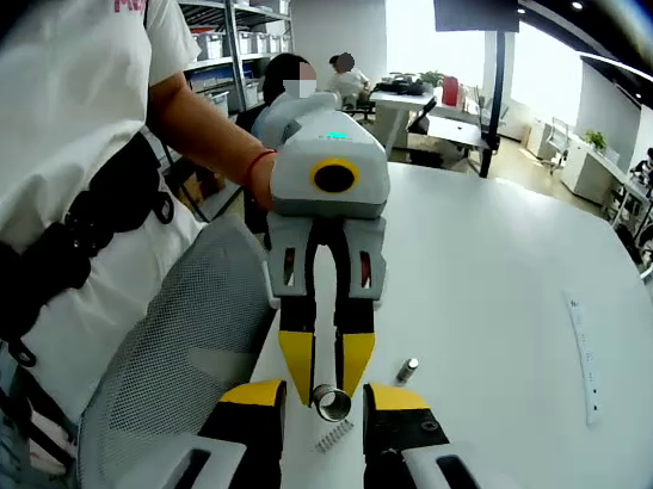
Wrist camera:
<question>Of point 148,247 and point 377,272, which has the smaller depth? Answer in JSON.</question>
<answer>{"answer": "point 377,272"}</answer>
<question>Can you tell how far point 362,338 is from the camera? (in mm) Answer in JSON.</question>
<answer>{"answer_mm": 143}</answer>
<question>How far are point 456,206 and point 392,273 from each other? (in mm) Answer in JSON.</question>
<answer>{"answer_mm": 296}</answer>
